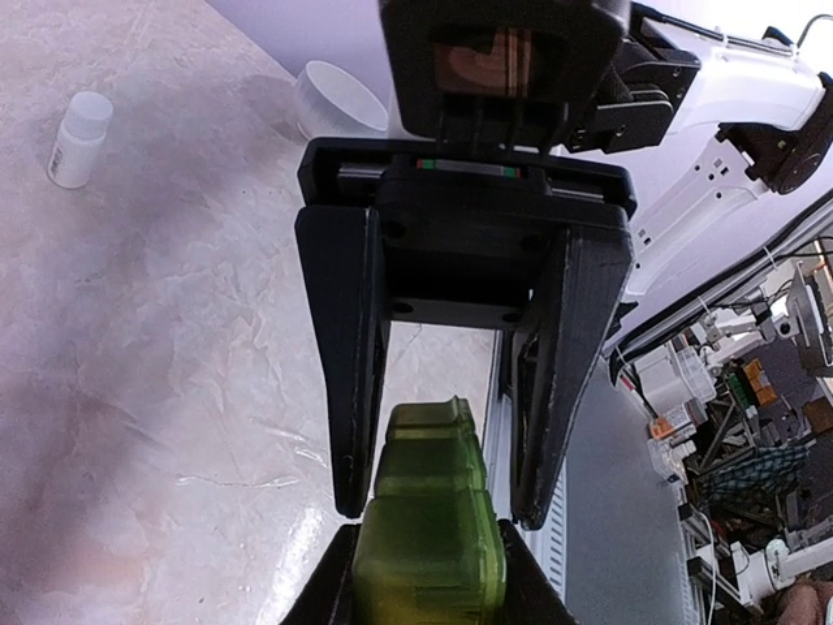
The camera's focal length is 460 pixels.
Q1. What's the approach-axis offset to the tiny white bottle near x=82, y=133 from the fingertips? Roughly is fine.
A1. about 17 cm

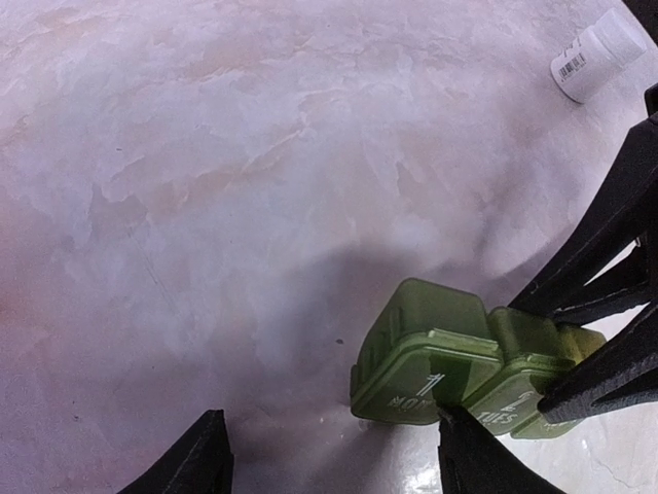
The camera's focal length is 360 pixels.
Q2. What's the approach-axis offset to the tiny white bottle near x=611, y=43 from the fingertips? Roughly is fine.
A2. about 10 cm

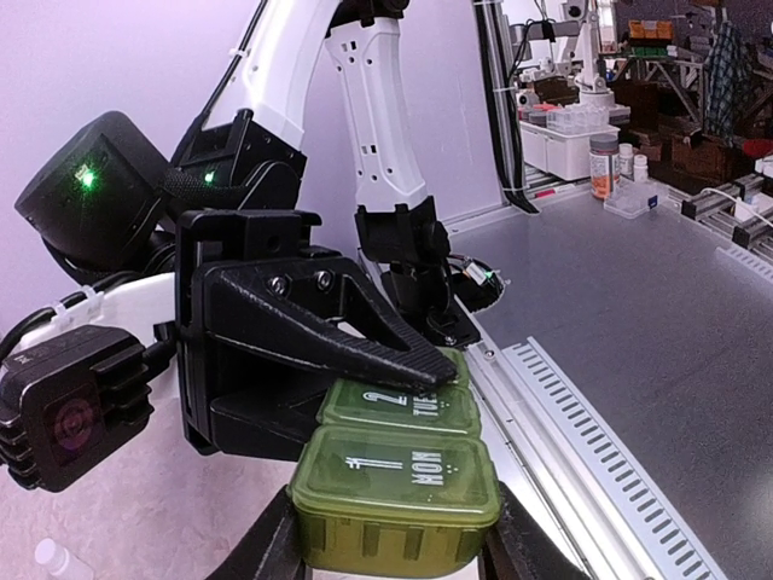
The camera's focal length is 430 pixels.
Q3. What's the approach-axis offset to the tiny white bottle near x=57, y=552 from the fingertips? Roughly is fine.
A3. about 6 cm

